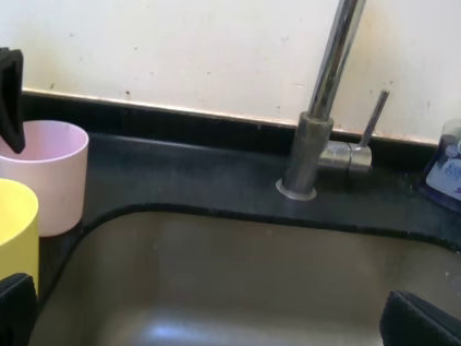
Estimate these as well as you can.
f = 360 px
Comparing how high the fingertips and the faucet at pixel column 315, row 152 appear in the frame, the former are lower.
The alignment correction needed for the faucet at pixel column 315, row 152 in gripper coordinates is 10.6 cm right and 7.9 cm down.
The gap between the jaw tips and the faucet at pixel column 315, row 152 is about 30.4 cm.
